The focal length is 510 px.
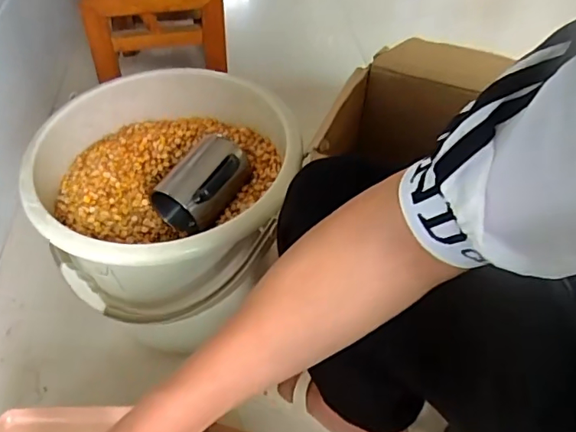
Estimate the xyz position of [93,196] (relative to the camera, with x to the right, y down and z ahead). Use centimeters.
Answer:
(-25.1, -2.5, 62.4)

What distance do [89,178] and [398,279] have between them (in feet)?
1.506

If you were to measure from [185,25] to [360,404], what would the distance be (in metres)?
0.750

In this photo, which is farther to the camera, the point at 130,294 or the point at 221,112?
the point at 221,112

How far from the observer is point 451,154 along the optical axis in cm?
28.7

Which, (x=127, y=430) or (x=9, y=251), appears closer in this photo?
(x=127, y=430)

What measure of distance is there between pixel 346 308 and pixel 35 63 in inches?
41.83

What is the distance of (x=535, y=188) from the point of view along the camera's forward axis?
10.55 inches

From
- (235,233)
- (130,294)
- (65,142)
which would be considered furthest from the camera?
(65,142)

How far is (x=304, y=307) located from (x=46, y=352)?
0.621 metres

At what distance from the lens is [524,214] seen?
27.7cm

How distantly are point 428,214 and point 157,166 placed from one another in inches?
18.71

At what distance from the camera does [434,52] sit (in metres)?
0.729

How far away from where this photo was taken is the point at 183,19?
3.062 feet

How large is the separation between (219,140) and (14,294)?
1.582 ft

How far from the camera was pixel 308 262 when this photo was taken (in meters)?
0.329

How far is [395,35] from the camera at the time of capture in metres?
2.313

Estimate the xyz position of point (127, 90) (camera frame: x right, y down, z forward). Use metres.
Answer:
(-0.233, -0.182, 0.699)

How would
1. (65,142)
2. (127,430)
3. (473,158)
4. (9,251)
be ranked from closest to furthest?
(473,158) < (127,430) < (65,142) < (9,251)

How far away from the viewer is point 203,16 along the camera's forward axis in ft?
3.061

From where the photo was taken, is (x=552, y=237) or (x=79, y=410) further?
(x=79, y=410)

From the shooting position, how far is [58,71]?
1179 millimetres

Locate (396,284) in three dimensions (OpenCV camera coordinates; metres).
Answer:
(0.064, 0.041, 0.334)
